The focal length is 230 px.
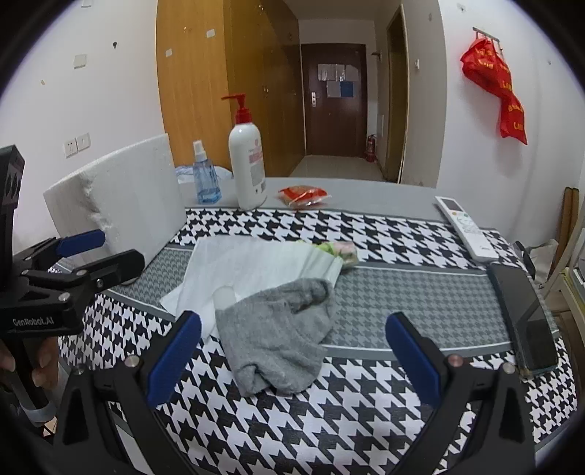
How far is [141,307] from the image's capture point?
0.210 m

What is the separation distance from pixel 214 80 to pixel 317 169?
2.091 m

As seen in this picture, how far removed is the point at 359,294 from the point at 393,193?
29.1 centimetres

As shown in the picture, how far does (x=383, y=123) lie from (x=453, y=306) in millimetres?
3112

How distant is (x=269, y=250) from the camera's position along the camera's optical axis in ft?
0.747

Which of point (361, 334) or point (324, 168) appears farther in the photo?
point (324, 168)

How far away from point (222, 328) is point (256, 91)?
1.886 metres

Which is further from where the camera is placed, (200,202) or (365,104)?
(365,104)

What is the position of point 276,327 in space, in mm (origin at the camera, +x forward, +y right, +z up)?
(162, -12, -60)

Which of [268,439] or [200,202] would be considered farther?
[200,202]

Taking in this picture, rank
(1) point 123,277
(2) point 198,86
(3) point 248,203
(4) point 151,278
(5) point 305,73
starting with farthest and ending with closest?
1. (5) point 305,73
2. (2) point 198,86
3. (3) point 248,203
4. (4) point 151,278
5. (1) point 123,277

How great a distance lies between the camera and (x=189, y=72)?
1.028m

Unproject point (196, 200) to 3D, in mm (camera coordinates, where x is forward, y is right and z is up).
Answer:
(446, -209, 105)

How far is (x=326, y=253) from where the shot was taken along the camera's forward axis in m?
0.215

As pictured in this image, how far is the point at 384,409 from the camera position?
0.396 ft

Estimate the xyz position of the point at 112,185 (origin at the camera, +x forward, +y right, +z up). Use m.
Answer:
(0.191, -0.211, 0.074)

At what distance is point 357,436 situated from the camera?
10.7cm

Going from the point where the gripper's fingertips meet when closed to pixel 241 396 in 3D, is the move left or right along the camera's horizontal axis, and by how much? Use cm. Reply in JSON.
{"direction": "left", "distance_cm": 4.0}

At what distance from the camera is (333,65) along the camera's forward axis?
2.634 meters

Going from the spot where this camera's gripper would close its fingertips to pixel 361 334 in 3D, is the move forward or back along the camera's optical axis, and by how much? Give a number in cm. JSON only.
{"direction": "forward", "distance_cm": 4.9}

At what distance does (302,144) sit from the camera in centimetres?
336.9

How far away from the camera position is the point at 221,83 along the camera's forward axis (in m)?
1.067

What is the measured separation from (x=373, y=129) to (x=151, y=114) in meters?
3.230

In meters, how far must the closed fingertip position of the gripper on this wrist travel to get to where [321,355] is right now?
0.046

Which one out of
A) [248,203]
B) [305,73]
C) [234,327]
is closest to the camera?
[234,327]

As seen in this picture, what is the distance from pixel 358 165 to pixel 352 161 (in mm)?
250

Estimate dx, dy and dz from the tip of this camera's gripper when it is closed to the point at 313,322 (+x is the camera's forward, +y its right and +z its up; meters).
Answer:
(0.047, 0.016, -0.023)
